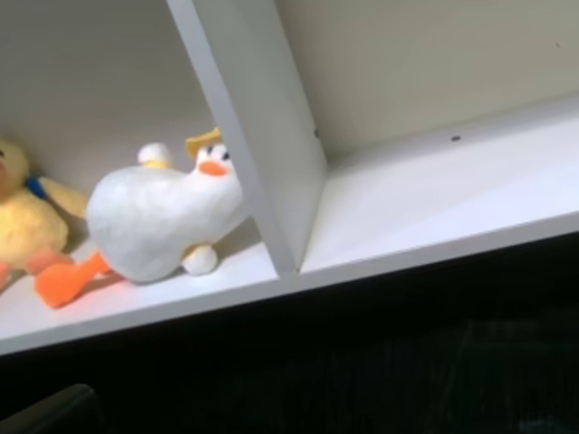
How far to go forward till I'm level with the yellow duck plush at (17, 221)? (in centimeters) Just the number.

30.2

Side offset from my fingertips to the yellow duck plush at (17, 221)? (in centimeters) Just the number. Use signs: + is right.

-27.9

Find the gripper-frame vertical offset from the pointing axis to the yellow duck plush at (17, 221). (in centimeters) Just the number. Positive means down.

12.0

